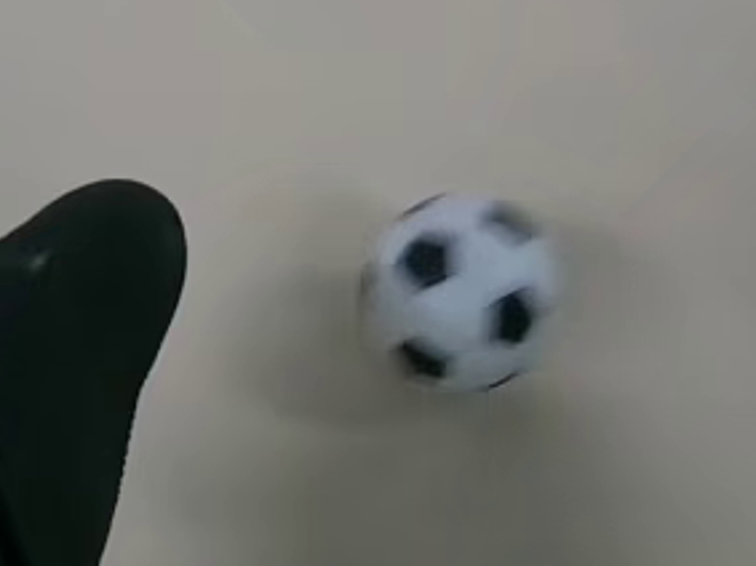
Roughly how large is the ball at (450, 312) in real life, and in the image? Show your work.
Actual size ≈ 2.3 cm
Edge pixels: (422, 383), (496, 199)
Apparent size = √((496 − 422)² + (383 − 199)²) = 198 px
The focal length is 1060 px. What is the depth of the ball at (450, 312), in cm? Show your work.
Depth = focal length × actual size / apparent size = 1060 × 2.3 / 198 = 12.3 cm
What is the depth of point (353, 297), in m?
0.129
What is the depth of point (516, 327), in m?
0.118
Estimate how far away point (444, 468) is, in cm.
11.5
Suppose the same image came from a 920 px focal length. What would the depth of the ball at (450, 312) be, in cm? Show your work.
Depth = focal length × actual size / apparent size = 920 × 2.3 / 198 = 10.7 cm
